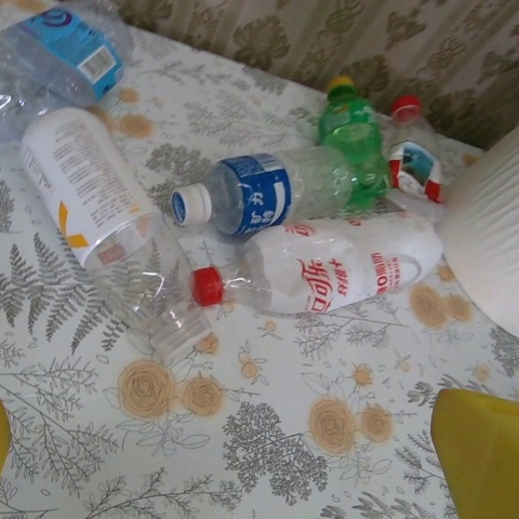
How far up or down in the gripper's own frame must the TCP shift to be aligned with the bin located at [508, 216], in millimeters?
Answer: 60 down
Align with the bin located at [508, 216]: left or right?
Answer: right
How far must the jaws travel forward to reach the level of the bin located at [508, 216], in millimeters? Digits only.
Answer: 296
